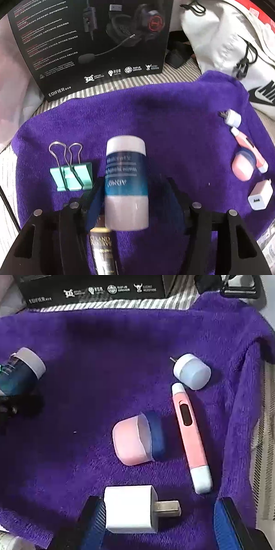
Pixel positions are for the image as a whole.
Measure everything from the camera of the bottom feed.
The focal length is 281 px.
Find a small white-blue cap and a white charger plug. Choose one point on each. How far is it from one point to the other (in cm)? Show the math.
Small white-blue cap: at (191, 372), depth ≈ 21.1 cm
White charger plug: at (131, 508), depth ≈ 15.6 cm
Gap across the image ≈ 9.8 cm
Depth gap = 21.1 − 15.6 = 5.5 cm
Total distance = √(gap across the image² + depth gap²) = √(9.8² + 5.5²) = 11.2 cm
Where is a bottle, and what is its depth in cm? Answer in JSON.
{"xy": [16, 372], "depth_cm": 23.4}
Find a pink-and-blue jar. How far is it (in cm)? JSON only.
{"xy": [137, 437], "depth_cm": 18.9}
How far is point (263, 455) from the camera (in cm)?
19.3
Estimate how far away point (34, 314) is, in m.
0.281
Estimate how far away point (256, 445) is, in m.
0.199
